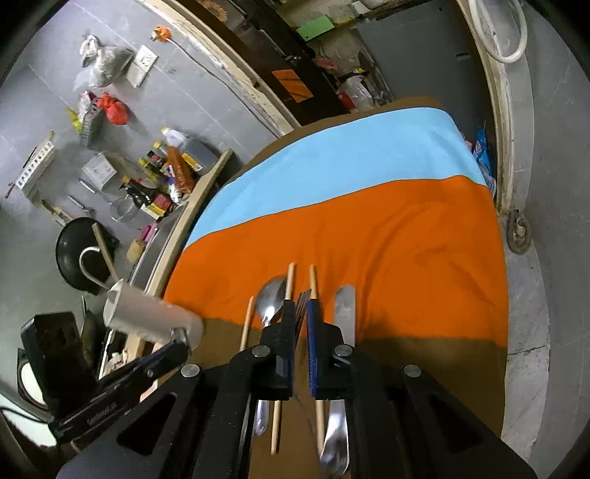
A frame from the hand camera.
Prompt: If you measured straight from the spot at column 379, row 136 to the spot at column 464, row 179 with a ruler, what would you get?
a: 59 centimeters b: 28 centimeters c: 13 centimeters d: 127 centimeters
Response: c

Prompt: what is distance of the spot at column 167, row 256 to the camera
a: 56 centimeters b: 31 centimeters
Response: a

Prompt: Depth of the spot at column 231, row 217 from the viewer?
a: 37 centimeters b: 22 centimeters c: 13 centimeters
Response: a

